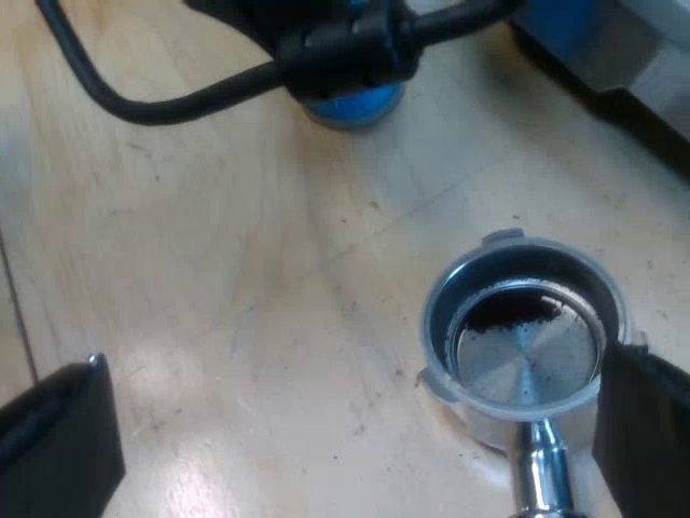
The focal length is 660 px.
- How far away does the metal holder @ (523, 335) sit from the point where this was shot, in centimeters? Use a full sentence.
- The depth of the metal holder @ (523, 335) is 21.5 centimeters.
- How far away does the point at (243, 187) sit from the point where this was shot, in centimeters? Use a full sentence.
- The depth of the point at (243, 187) is 28.1 centimeters.
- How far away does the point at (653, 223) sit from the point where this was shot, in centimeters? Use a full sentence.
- The depth of the point at (653, 223) is 23.9 centimeters.
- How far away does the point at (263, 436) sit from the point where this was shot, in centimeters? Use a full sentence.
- The depth of the point at (263, 436) is 22.5 centimeters.
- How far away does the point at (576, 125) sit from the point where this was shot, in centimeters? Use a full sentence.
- The depth of the point at (576, 125) is 26.7 centimeters.
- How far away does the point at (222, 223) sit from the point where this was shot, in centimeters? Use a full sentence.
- The depth of the point at (222, 223) is 27.3 centimeters.
